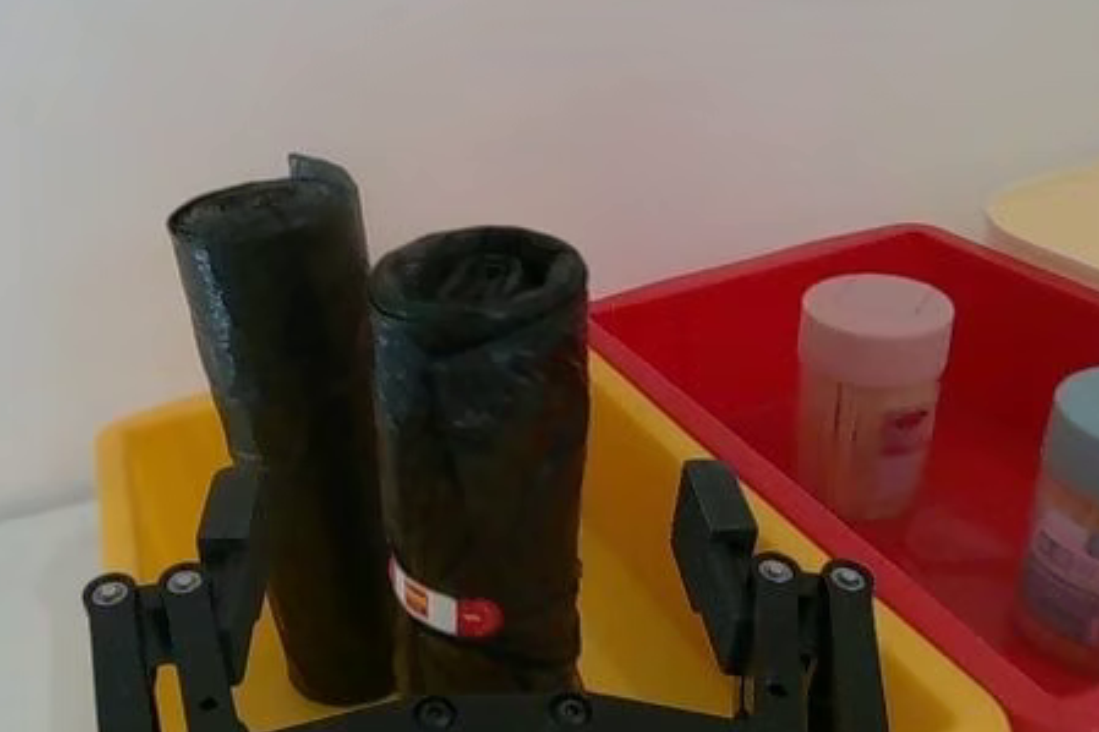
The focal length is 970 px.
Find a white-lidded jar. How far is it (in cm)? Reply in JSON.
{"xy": [875, 334], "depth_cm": 31.9}
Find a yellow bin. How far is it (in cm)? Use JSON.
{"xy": [157, 461], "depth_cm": 35.1}
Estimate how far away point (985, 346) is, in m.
0.395
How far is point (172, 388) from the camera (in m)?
0.432
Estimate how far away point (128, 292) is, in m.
0.405
